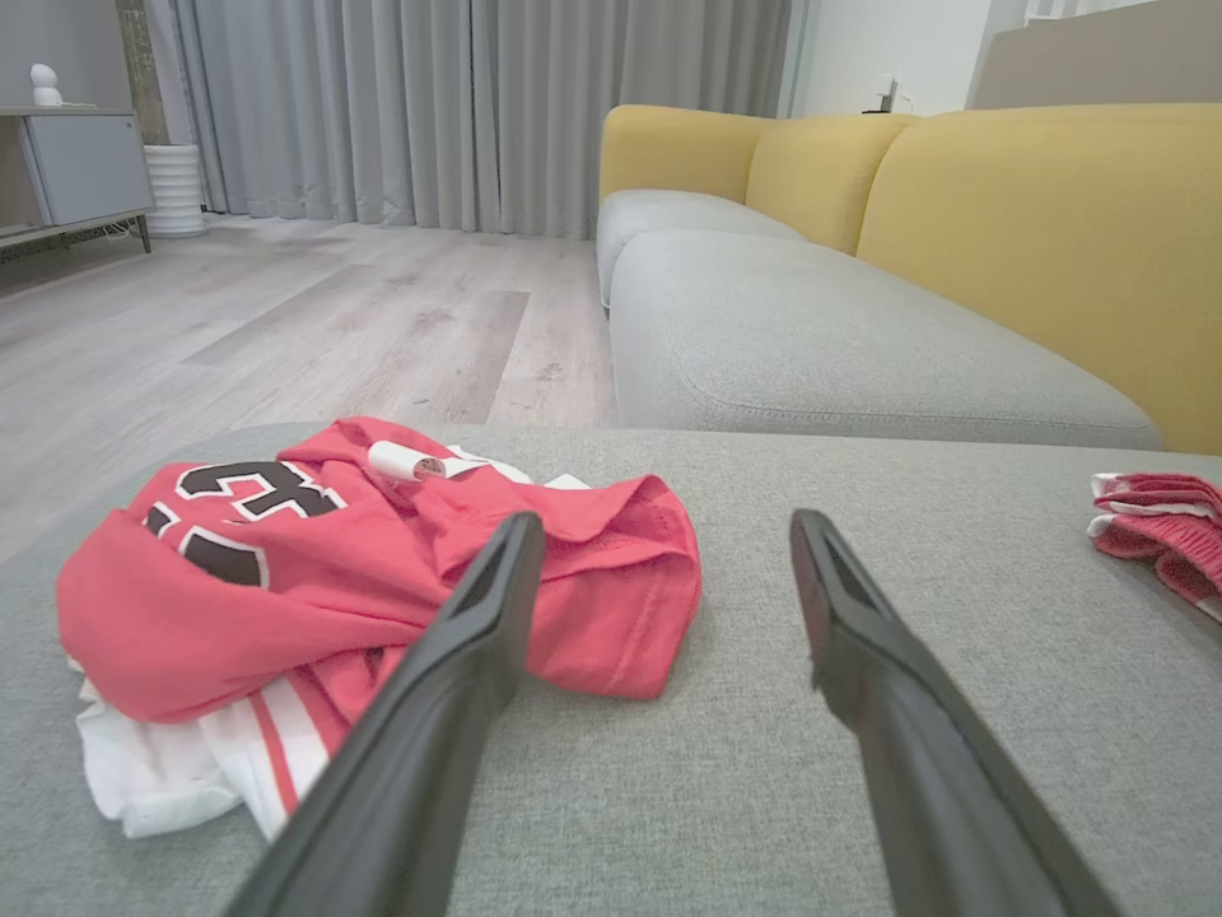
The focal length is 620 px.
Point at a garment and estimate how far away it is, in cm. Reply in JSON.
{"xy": [253, 587], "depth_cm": 17.4}
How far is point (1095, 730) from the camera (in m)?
0.209
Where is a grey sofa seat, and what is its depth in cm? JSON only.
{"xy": [774, 339], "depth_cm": 68.9}
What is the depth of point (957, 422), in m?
0.618
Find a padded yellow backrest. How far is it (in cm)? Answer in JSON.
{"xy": [1221, 246], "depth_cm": 65.5}
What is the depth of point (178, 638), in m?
0.170
